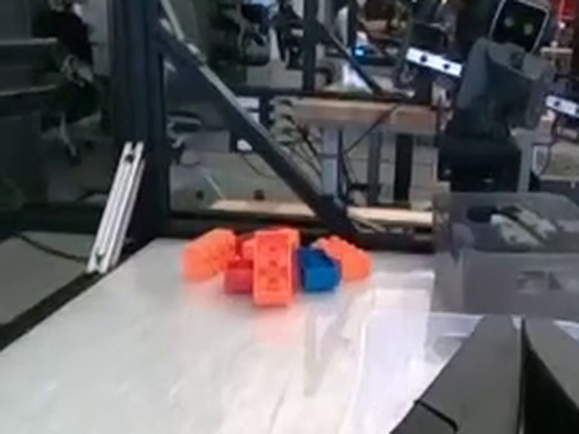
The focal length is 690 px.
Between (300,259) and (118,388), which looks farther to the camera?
(300,259)

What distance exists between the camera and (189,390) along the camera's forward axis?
0.487 metres

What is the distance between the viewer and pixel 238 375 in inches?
19.98

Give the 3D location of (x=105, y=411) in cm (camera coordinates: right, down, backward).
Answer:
(-11.2, 12.3, -46.9)

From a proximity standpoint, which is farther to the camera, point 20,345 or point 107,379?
point 20,345

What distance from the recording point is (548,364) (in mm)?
81

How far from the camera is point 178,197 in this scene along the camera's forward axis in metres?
0.901

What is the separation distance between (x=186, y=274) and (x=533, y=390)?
626 mm

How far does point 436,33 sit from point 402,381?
278mm

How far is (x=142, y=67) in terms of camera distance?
777mm

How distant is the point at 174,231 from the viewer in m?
0.838

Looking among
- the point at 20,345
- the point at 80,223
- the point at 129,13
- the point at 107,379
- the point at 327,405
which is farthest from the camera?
the point at 80,223

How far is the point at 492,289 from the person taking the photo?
51.2 cm

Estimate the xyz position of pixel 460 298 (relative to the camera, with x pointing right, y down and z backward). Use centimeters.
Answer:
(13.1, 6.3, -52.2)

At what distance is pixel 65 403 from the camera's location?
480 mm

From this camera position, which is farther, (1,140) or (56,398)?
(1,140)

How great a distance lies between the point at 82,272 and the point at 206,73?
237mm

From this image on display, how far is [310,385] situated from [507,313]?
16.2cm

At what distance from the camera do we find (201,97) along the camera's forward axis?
77.4cm

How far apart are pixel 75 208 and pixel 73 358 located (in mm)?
339

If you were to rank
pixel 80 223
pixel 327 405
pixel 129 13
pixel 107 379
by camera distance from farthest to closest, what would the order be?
pixel 80 223 > pixel 129 13 > pixel 107 379 > pixel 327 405

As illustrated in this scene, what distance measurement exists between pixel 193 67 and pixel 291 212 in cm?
19.4

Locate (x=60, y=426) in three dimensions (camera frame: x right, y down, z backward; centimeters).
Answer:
(-13.4, 12.7, -45.2)
